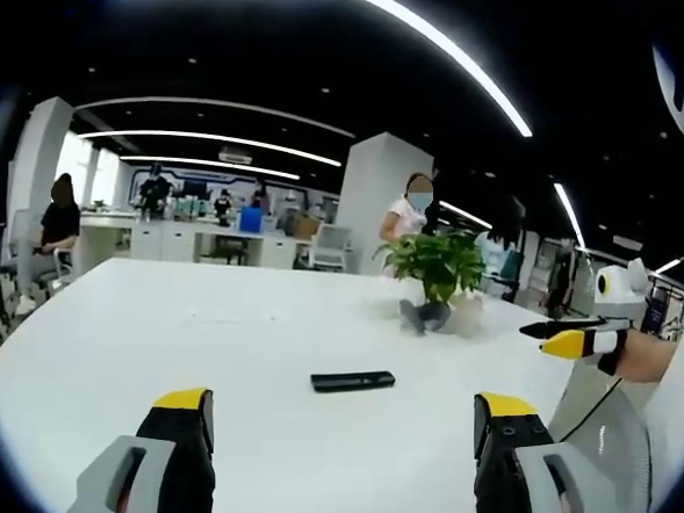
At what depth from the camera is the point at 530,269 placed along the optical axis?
3.649 metres

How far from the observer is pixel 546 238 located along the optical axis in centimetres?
343.9

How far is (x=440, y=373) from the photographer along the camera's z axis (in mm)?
458

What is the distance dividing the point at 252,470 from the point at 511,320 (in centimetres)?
122.6

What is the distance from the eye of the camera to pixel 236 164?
14.936 ft

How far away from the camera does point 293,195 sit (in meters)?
4.720

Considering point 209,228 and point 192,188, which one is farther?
point 192,188

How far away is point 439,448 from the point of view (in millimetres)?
242

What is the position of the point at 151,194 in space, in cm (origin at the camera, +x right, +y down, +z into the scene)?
(-249.9, -86.5, 244.3)

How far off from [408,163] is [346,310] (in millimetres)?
2788

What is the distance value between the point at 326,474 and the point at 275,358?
0.853 feet

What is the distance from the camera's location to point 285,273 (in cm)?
112.2

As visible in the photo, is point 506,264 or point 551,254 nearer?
point 506,264

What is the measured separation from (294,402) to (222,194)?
4.976 m

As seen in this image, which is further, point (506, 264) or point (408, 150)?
point (408, 150)

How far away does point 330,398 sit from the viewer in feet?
1.108

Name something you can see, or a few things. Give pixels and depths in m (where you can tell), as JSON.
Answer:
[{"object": "leafy green potted plant", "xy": [432, 265], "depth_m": 0.738}, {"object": "slim black rectangular remote control", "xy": [353, 381], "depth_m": 0.375}, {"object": "large white table", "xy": [126, 345]}]

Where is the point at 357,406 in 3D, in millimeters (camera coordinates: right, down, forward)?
(23, 231, 328)
